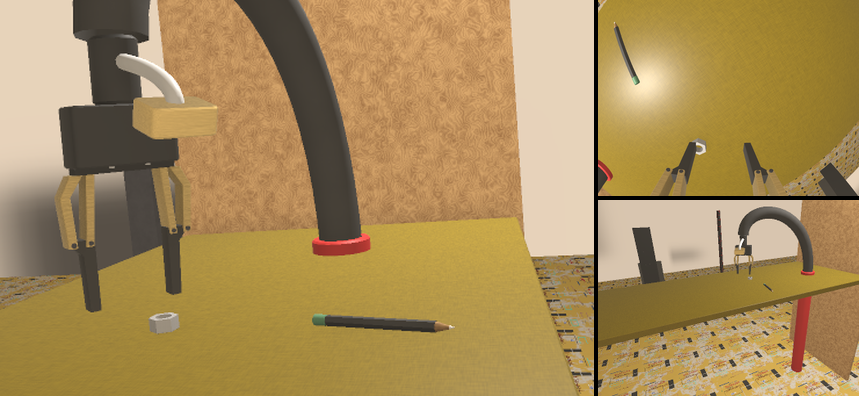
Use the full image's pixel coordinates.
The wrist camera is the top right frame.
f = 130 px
Query: Determine how far the end effector tips are from the nut at x=702, y=143. In cm, please. Number only.
Result: 4.5
Query: Determine how far the end effector tips are from the pencil at x=625, y=55. In cm, please. Number only.
Result: 21.6
